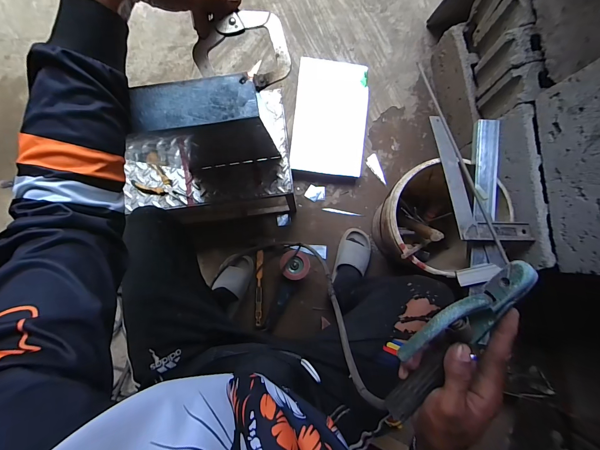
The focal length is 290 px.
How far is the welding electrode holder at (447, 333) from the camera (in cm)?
30.7
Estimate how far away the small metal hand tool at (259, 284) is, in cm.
102.7
